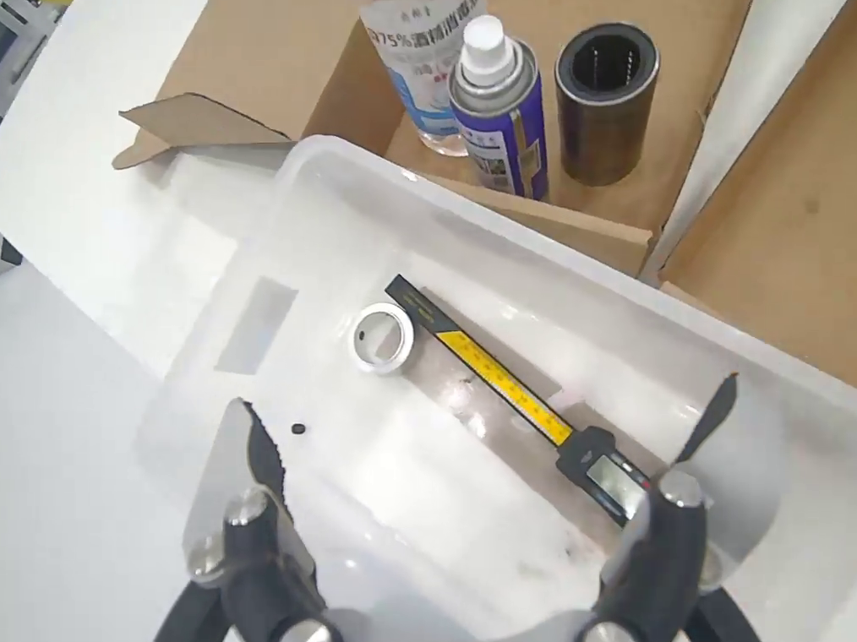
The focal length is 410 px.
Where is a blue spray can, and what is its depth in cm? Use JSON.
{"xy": [497, 112], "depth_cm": 18.1}
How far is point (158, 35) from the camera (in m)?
0.394
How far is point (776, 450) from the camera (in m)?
0.082
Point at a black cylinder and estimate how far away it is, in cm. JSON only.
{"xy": [608, 105], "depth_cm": 19.1}
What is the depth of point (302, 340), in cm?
27.4
